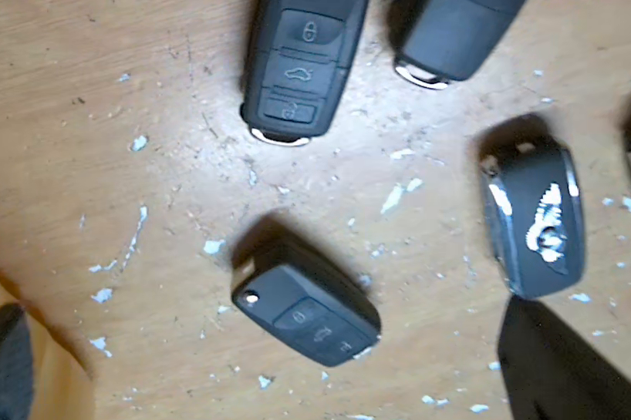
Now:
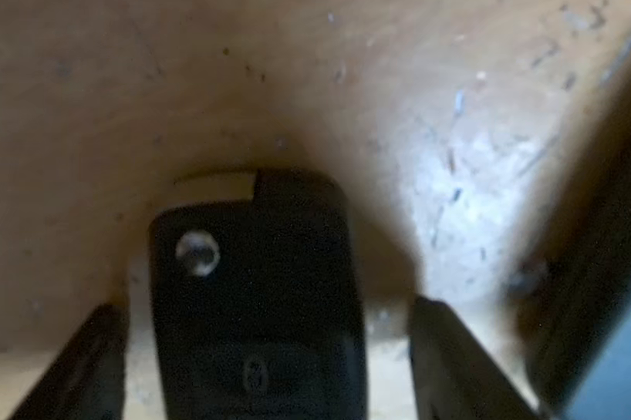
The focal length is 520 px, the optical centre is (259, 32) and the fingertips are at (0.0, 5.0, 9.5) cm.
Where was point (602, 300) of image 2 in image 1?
out of view
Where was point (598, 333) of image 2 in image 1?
[420, 4]
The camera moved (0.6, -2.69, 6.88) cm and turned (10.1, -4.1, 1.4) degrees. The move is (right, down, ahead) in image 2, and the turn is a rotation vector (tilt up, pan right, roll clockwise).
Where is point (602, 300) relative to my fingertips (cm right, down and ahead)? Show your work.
Match in image 1: out of view, so can't triangulate
Depth by eye ≈ 8.6 cm
Right of the camera ≈ 5.6 cm
Down from the camera ≈ 4.1 cm
Offset = (right, down, depth) − fingertips = (5.6, 4.1, 8.6) − (0.0, 5.0, 9.5) = (5.6, -0.9, -0.9) cm
Between the fingers? no
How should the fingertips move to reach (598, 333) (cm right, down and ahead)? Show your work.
Match in image 1: (420, 4)
Lens distortion: small, but non-square pixels can throw off triangulation
Depth by eye ≈ 8.5 cm
Right of the camera ≈ 5.5 cm
Down from the camera ≈ 4.6 cm
Offset = (right, down, depth) − fingertips = (5.5, 4.6, 8.5) − (0.0, 5.0, 9.5) = (5.5, -0.4, -1.0) cm
Between the fingers? no
